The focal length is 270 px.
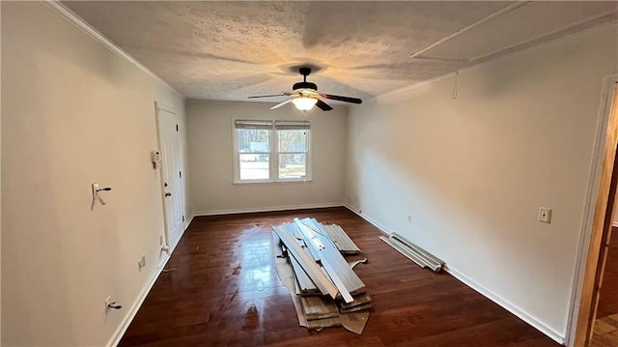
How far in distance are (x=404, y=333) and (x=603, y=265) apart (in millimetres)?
1613

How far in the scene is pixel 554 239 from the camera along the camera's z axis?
2.17m

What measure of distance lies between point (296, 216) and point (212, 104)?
9.12ft

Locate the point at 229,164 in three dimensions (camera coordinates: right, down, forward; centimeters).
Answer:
(-165, -18, 552)

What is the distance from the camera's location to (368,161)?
520 centimetres

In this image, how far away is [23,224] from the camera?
49.4 inches

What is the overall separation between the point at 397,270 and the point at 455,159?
1513mm

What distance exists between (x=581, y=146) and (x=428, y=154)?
65.5 inches

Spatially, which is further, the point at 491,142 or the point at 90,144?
the point at 491,142

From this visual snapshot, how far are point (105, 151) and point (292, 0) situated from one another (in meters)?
1.75

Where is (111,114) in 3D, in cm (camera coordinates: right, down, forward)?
(-159, -48, 215)

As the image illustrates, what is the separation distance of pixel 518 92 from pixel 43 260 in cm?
361

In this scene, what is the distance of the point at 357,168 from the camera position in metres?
5.68

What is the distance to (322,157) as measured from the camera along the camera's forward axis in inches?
238

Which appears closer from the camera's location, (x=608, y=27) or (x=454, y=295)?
(x=608, y=27)

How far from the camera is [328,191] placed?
6223mm

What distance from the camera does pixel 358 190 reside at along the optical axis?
18.6ft

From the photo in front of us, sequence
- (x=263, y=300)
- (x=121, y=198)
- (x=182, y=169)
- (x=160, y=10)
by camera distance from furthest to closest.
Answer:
(x=182, y=169) → (x=263, y=300) → (x=121, y=198) → (x=160, y=10)

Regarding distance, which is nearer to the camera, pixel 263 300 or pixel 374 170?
pixel 263 300

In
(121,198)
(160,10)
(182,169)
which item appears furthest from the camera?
(182,169)

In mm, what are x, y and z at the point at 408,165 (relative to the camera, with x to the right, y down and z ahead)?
(1497, -116, 3988)

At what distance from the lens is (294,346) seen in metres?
2.11

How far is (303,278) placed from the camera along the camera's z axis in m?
2.84
